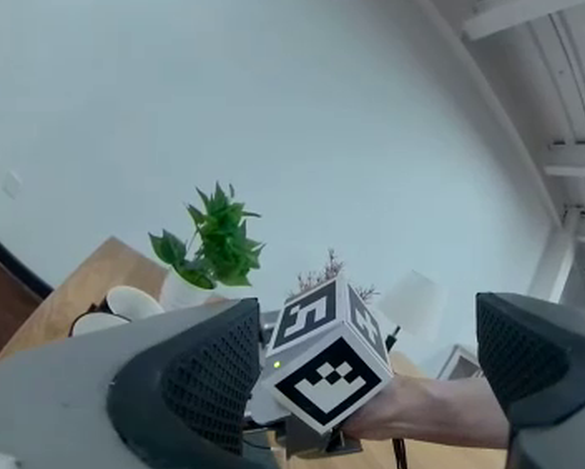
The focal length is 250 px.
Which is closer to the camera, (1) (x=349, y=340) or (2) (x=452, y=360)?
(1) (x=349, y=340)

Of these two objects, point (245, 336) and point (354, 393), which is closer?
point (245, 336)

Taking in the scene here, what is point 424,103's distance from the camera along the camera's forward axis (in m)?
1.207

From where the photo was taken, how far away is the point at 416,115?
1215mm

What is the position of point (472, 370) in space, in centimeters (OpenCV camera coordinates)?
(157.2, 140.7, 196.8)

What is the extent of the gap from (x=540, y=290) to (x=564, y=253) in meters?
0.490

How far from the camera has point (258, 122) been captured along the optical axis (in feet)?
3.544

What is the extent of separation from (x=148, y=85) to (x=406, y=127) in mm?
1318

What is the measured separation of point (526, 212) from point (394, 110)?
174.6 centimetres

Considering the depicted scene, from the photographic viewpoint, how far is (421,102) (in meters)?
1.200

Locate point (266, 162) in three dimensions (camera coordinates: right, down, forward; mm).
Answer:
(-126, -323, 1139)

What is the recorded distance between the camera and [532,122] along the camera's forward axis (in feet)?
4.492

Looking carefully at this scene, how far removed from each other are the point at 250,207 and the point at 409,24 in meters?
1.413

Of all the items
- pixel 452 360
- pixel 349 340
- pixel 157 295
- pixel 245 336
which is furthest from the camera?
pixel 452 360

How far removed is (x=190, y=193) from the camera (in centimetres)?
111.1

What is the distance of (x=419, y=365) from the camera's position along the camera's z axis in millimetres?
1736

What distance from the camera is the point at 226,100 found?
102.9 cm

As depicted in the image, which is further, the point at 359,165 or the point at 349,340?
the point at 359,165

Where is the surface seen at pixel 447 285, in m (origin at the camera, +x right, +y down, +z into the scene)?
(1.071, 0.418, 1.607)

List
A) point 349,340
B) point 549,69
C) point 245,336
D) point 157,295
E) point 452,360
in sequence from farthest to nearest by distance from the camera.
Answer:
1. point 452,360
2. point 549,69
3. point 157,295
4. point 349,340
5. point 245,336

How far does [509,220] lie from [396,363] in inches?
66.08

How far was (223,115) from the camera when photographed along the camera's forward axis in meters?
1.045

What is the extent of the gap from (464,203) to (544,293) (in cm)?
169.6
